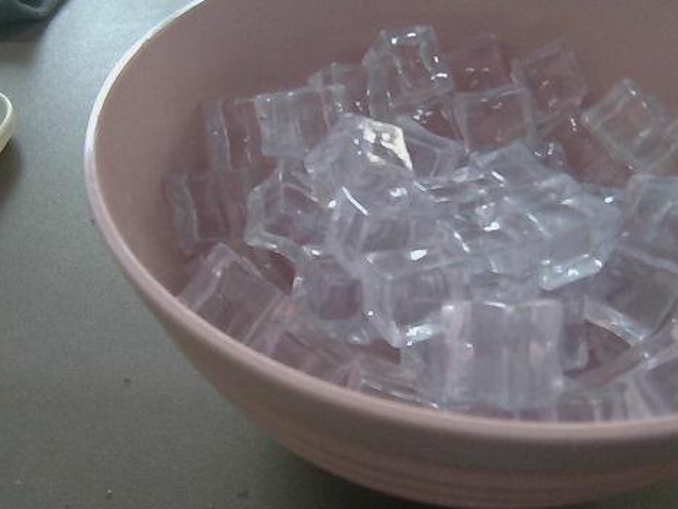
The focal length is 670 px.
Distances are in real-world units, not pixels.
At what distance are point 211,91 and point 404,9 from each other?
3.30 inches

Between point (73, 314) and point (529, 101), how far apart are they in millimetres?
188

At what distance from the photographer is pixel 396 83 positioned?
255 mm

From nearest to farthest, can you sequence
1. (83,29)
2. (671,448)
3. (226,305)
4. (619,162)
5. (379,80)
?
(671,448) → (226,305) → (619,162) → (379,80) → (83,29)

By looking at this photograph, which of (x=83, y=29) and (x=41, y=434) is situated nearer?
(x=41, y=434)

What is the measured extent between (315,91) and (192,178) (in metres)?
0.056

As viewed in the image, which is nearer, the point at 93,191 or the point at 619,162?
the point at 93,191

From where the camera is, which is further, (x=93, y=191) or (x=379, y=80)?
(x=379, y=80)

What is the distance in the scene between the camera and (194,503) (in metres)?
0.199

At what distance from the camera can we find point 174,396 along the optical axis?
0.742 ft

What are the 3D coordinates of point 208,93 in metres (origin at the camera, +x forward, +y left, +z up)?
(0.229, 0.044, 0.055)

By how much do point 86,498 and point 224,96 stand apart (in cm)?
13.9

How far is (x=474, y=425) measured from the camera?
0.344ft

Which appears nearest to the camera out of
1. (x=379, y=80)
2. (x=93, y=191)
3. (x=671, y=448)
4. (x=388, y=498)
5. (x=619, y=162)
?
(x=671, y=448)

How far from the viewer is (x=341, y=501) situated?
20.0 cm

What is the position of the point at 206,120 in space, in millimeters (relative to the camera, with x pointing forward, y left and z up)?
(227, 45, 45)

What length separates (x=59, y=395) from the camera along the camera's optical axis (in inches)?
8.95

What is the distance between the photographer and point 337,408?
4.42 inches

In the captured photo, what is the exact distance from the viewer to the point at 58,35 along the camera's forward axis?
16.13 inches

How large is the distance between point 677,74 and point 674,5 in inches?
0.89

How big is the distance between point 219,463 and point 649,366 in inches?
5.03

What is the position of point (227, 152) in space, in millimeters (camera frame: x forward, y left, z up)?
(226, 37, 34)

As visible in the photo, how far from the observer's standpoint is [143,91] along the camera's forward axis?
20.2 cm
